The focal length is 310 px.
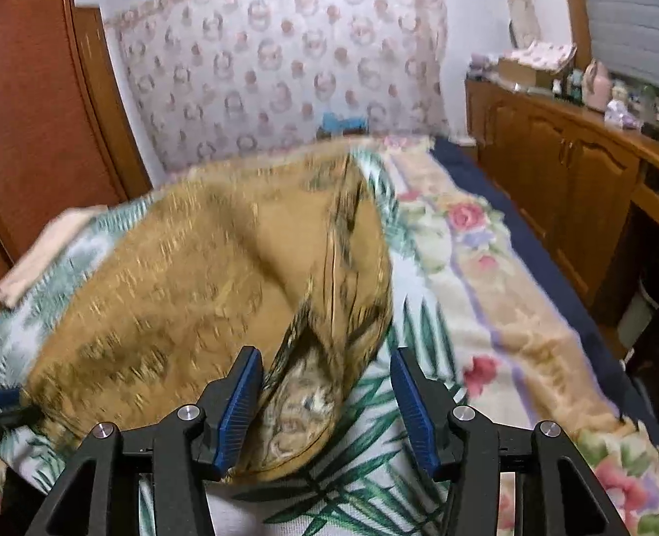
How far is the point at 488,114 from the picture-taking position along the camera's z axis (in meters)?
1.53

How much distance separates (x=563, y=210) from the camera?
103.9 centimetres

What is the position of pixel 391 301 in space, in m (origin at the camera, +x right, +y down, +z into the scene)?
(0.036, 0.019, 0.176)

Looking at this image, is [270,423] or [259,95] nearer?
[270,423]

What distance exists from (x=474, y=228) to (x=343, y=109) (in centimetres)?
155.8

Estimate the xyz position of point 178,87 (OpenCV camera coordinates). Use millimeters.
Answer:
(-1087, -1309, 1781)

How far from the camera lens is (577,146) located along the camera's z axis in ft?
2.76

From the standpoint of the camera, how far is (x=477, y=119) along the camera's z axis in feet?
5.60

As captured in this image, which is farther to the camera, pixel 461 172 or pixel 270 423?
pixel 461 172

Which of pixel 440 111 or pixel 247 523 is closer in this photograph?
pixel 247 523

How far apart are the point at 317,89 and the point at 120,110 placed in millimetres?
1440

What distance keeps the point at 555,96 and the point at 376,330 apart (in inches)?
63.72

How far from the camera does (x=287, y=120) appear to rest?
1964 millimetres

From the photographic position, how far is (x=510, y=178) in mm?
1466

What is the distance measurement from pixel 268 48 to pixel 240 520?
2.23 meters

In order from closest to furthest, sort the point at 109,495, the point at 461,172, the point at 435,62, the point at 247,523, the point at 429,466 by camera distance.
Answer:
the point at 109,495 < the point at 429,466 < the point at 247,523 < the point at 461,172 < the point at 435,62

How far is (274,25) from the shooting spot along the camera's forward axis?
1.55 meters

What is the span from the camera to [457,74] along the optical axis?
1.68 m

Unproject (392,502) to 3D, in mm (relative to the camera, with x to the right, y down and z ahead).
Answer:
(25, 94, 97)

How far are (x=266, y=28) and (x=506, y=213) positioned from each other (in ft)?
6.09

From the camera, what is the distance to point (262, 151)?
2.09m

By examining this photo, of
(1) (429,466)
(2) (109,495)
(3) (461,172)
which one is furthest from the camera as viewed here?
(3) (461,172)

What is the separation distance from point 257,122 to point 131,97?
1088 millimetres
